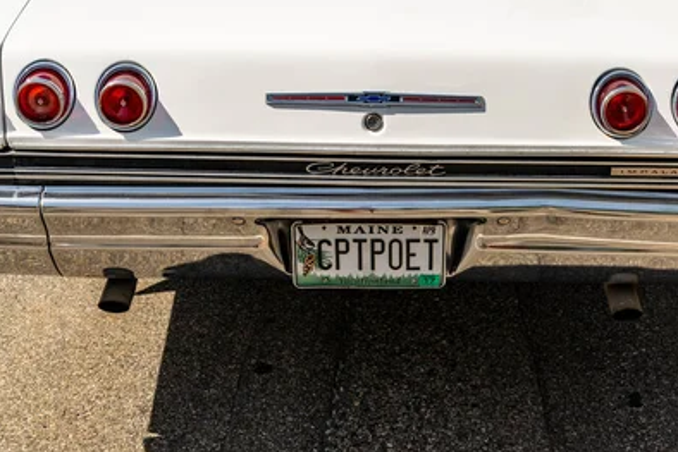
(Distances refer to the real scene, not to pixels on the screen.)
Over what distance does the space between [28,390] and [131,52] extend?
132 centimetres

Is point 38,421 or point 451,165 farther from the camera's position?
point 38,421

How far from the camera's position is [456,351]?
3873 mm

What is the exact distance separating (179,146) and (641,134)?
1.16 metres

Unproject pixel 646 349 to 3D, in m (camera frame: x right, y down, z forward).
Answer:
(1.04, 0.42, 3.89)

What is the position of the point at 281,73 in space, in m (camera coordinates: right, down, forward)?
(-0.14, -0.38, 2.88)

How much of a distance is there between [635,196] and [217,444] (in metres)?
1.41

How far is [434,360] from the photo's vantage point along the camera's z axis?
12.5 ft

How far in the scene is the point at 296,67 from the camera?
113 inches

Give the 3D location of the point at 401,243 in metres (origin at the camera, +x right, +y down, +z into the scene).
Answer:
(0.17, 0.05, 3.06)

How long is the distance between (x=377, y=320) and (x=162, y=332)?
743mm

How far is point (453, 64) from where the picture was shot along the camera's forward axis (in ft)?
9.38

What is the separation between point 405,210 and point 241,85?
518 millimetres

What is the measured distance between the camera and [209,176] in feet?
9.65

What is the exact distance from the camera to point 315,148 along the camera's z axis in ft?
9.47

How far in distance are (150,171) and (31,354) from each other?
48.7 inches

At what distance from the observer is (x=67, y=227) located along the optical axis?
9.84ft

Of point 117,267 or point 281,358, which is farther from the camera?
point 281,358

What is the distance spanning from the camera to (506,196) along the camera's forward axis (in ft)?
9.68

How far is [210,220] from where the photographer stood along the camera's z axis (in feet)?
9.76
